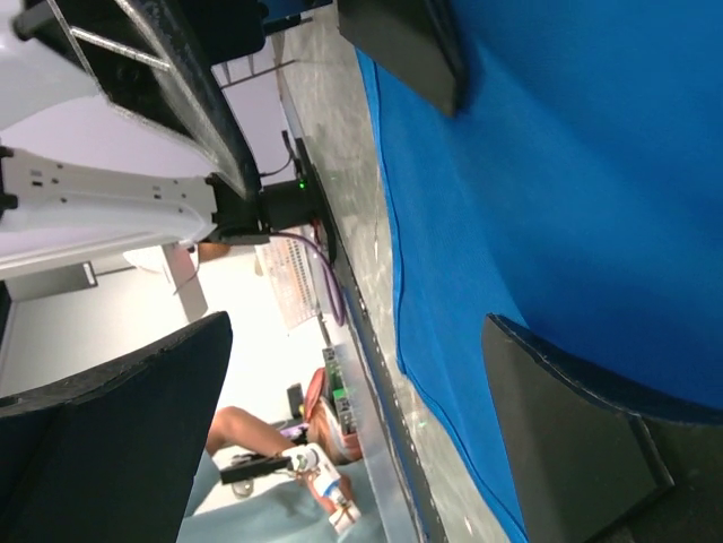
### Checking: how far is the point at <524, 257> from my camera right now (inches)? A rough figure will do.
5

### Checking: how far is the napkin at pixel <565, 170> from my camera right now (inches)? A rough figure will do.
4

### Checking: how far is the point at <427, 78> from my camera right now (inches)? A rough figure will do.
5

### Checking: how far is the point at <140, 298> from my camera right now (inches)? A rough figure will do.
116

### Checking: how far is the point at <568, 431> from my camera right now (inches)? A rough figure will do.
3

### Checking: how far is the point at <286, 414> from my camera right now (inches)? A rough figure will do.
102

